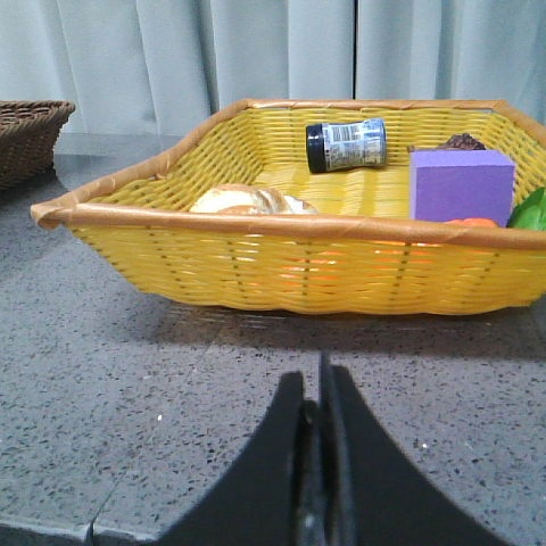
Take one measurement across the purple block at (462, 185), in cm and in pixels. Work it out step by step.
Physical size ≈ 6.2 cm
Edge pixels: (411, 182), (512, 189)
Size in the image = √((512 − 411)² + (189 − 182)²) = 101 px
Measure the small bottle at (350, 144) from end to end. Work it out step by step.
Physical size ≈ 8.0 cm
Edge pixels: (306, 149), (386, 141)
Size in the image = √((386 − 306)² + (149 − 141)²) = 80 px
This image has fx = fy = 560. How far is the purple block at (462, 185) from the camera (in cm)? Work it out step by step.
Depth = focal length × physical size / size in the image = 560 × 6.2 / 101 = 34.4 cm
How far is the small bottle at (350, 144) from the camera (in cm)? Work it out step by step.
Depth = focal length × physical size / size in the image = 560 × 8.0 / 80 = 56.0 cm
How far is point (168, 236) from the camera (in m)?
0.27
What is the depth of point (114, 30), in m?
0.76
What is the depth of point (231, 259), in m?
0.27
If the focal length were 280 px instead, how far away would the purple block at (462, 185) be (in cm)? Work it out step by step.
Depth = focal length × physical size / size in the image = 280 × 6.2 / 101 = 17.2 cm
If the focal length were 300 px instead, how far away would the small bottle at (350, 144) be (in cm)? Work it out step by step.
Depth = focal length × physical size / size in the image = 300 × 8.0 / 80 = 30.0 cm
